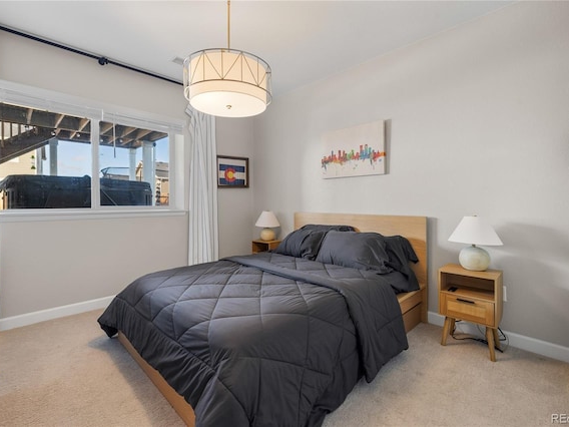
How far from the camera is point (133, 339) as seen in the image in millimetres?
1935

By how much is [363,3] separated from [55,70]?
282 centimetres

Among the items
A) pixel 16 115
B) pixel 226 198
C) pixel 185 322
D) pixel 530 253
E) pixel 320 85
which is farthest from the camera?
pixel 226 198

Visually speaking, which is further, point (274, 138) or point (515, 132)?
point (274, 138)

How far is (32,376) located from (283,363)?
5.75ft

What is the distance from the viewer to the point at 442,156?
2555mm

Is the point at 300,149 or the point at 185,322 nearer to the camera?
the point at 185,322

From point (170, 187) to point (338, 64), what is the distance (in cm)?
245

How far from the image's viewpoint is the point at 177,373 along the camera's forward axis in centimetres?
148

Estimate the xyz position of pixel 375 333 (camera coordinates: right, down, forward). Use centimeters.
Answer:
(55, 72, 179)

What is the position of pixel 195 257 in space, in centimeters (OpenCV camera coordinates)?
(-110, 54, 378)

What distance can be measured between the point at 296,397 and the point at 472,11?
2.91 meters

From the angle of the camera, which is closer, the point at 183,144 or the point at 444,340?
the point at 444,340

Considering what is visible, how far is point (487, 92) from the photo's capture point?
90.5 inches

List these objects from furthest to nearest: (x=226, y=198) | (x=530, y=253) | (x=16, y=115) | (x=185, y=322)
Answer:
(x=226, y=198)
(x=16, y=115)
(x=530, y=253)
(x=185, y=322)

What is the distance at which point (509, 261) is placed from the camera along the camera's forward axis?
7.25ft

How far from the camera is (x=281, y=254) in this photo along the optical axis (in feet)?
10.3

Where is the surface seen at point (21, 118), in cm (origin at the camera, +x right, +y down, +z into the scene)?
(-241, -87, 286)

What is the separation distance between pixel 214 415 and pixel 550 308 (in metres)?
2.33

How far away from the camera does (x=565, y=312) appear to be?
2.00 metres

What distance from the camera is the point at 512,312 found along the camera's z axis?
222 cm

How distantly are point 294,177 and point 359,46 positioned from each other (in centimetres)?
166

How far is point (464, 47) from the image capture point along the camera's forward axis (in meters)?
2.42
